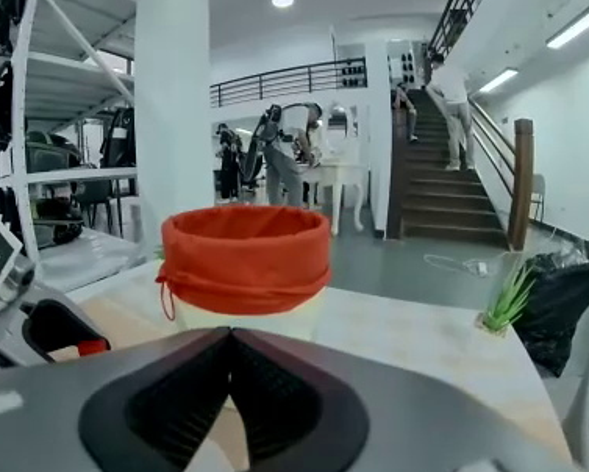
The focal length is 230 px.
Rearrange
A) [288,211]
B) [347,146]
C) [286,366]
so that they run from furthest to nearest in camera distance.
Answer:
1. [347,146]
2. [288,211]
3. [286,366]

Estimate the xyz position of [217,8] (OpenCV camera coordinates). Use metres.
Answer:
(-1.658, -6.004, 4.359)

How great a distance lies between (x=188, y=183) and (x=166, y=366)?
0.892 m

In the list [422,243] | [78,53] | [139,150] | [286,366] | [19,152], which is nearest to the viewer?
[286,366]

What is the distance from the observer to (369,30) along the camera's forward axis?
5203mm

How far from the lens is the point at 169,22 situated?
58.6 cm

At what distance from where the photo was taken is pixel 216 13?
456.6cm

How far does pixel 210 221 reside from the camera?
306 millimetres

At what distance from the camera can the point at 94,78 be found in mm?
618

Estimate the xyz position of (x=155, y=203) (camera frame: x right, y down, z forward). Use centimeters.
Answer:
(-53.2, -11.9, 79.6)

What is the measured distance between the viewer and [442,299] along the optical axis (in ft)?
4.719

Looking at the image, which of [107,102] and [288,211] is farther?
[107,102]

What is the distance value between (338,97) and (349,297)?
593.2 cm

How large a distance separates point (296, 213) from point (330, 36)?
7.397 m

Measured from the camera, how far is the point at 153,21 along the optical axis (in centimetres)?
58.2

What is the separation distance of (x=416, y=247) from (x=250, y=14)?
6903mm

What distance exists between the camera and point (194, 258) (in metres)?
0.173

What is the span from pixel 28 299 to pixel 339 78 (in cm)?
730.7

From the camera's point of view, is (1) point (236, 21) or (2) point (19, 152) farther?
(1) point (236, 21)

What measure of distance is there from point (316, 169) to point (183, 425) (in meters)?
2.784

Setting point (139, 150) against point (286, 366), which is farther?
point (139, 150)

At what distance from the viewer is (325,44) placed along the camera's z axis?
540.3 centimetres

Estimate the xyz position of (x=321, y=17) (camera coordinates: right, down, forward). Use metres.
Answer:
(1.071, -5.785, 4.994)
